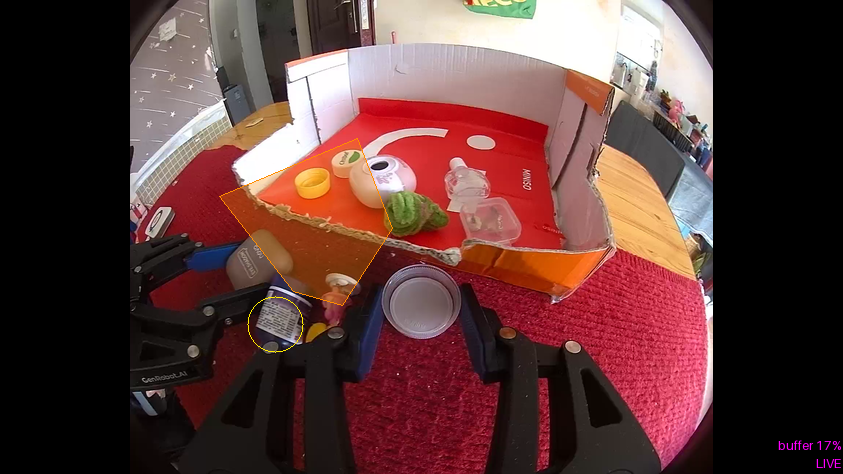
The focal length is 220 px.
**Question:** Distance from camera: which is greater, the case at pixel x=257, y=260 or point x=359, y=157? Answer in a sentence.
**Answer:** Comparing the case at pixel x=257, y=260 with point x=359, y=157, the object at greater depth is point x=359, y=157.

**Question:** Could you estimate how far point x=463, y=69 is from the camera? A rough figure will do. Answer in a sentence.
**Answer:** The camera sees point x=463, y=69 at a depth of 8 inches.

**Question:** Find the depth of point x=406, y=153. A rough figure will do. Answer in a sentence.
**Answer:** The z-distance from the camera to point x=406, y=153 is 9 inches.

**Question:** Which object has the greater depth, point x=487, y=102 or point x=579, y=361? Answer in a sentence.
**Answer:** Of point x=487, y=102 and point x=579, y=361, the one farther from the camera is point x=487, y=102.

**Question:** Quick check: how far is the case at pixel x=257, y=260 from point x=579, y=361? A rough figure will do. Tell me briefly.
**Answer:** Straight-line distance, the case at pixel x=257, y=260 to point x=579, y=361: 7 inches.

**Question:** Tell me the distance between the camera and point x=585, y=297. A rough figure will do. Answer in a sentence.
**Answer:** The camera is separated from point x=585, y=297 by 5 inches.

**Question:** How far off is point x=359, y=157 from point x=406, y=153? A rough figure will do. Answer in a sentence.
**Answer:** Measured in 3D, the distance from point x=406, y=153 to point x=359, y=157 is 2 inches.

